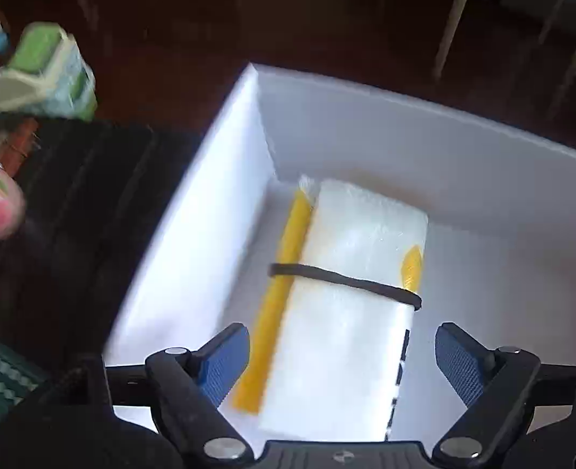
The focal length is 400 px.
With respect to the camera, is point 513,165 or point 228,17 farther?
point 228,17

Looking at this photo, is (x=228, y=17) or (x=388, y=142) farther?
(x=228, y=17)

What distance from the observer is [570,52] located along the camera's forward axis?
3.392 feet

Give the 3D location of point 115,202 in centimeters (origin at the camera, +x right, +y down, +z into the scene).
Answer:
(-16.6, -3.0, 35.9)

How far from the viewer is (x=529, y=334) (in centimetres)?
25.8

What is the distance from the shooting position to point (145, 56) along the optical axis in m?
1.174

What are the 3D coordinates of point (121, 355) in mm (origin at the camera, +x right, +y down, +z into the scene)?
(-78, 55, 168)

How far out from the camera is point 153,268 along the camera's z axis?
0.185 m

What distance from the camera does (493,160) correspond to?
0.729 ft

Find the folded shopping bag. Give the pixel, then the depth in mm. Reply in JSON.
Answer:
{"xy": [355, 292], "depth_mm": 247}

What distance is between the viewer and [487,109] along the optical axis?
961 mm

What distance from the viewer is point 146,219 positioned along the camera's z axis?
13.70 inches

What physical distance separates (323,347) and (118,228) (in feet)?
0.729

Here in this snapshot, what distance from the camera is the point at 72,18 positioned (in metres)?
1.361

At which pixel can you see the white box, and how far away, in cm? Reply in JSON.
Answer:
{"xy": [534, 162], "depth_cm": 20.9}

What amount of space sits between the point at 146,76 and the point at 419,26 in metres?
0.883

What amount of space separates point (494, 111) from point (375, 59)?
1.231 ft

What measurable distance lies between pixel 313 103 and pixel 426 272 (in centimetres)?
15.0
